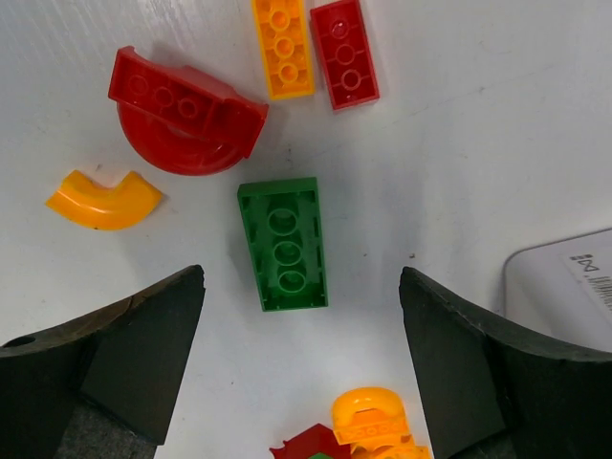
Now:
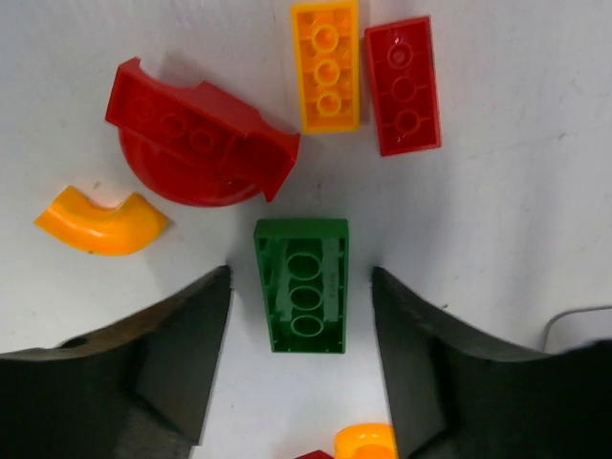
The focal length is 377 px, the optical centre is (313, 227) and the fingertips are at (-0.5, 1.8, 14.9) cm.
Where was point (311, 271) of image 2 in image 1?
[289, 226]
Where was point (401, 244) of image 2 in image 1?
[364, 198]
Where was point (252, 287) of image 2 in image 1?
[240, 251]
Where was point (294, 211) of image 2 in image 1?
[270, 175]
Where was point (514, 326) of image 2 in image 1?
[476, 269]
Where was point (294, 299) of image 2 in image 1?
[277, 256]
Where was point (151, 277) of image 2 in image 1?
[149, 251]
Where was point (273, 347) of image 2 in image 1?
[264, 306]
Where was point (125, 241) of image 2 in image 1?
[125, 215]
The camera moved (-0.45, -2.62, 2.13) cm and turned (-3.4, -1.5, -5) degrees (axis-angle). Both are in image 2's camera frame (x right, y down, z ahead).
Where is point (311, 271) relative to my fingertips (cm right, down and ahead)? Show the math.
Same point in image 1: (289, 226)
Lens distortion: small
Without the rotation = (289, 226) rotated by (3.4, 1.5, 5) degrees = (300, 202)
Disparity in y = 202 − 271 = -69 px
Pixels from centre = 202 − 227 = -25 px
Depth = (focal length × move down − pixels from centre × move ahead) ÷ disparity = (377 × (-2.62) − (-25) × 2.13) ÷ (-69) = (-987.74 − (-53.25)) ÷ (-69) = -934.49 ÷ (-69) = 13.5 cm
Right of the camera = (x − centre x) × depth ÷ focal length = (311 − 313) × 13.5 ÷ 377 = -0.1 cm
Down from the camera = (y − centre y) × depth ÷ focal length = (271 − 227) × 13.5 ÷ 377 = 1.6 cm
From the fingertips = (right, down, depth) − fingertips = (-0.1, 1.6, 13.5) − (-0.5, 1.8, 14.9) = (0.4, -0.2, -1.4) cm
Between the fingers? maybe
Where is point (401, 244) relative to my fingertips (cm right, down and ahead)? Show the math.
Same point in image 1: (364, 198)
Lens distortion: small
Without the rotation = (364, 198) rotated by (3.4, 1.5, 5) degrees = (378, 180)
Disparity in y = 180 − 244 = -64 px
Pixels from centre = 180 − 227 = -47 px
Depth = (focal length × move down − pixels from centre × move ahead) ÷ disparity = (377 × (-2.62) − (-47) × 2.13) ÷ (-64) = (-987.74 − (-100.11)) ÷ (-64) = -887.63 ÷ (-64) = 13.9 cm
Right of the camera = (x − centre x) × depth ÷ focal length = (401 − 313) × 13.9 ÷ 377 = 3.2 cm
Down from the camera = (y − centre y) × depth ÷ focal length = (244 − 227) × 13.9 ÷ 377 = 0.6 cm
From the fingertips = (right, down, depth) − fingertips = (3.2, 0.6, 13.9) − (-0.5, 1.8, 14.9) = (3.7, -1.2, -1.0) cm
Between the fingers? maybe
